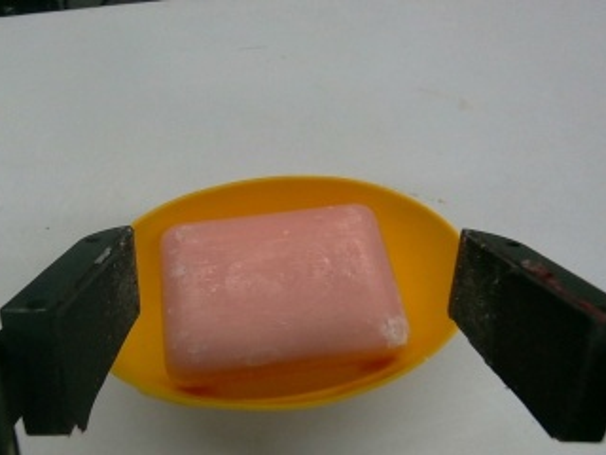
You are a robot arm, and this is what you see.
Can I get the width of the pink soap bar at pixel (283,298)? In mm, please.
Probably around 49 mm.

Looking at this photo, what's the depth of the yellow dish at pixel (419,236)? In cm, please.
About 14.6 cm.

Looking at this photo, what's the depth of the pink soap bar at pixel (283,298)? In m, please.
Roughly 0.128 m from the viewpoint.

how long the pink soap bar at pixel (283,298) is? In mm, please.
Somewhere around 73 mm.

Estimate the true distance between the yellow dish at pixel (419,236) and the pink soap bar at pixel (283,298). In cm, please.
It's about 5.6 cm.

